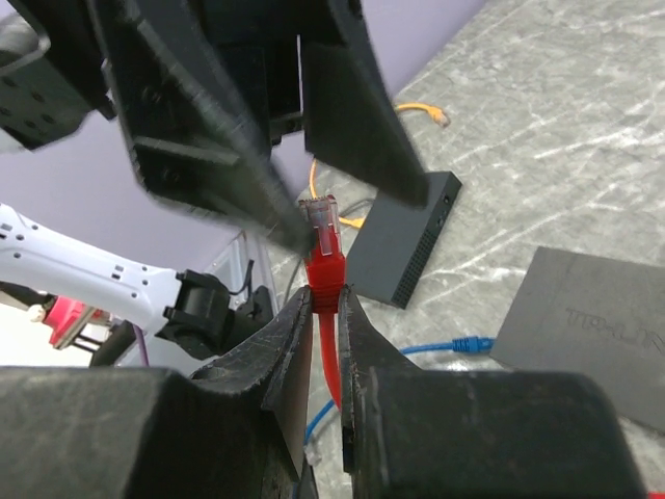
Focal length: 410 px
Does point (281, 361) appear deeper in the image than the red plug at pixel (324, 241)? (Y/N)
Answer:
N
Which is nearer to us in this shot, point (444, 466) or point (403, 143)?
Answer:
point (444, 466)
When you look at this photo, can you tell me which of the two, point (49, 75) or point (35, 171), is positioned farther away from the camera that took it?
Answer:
point (35, 171)
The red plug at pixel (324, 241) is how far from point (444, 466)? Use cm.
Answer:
around 10.9 cm
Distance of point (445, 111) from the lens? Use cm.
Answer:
around 54.9 cm
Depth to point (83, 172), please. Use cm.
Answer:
around 64.8 cm
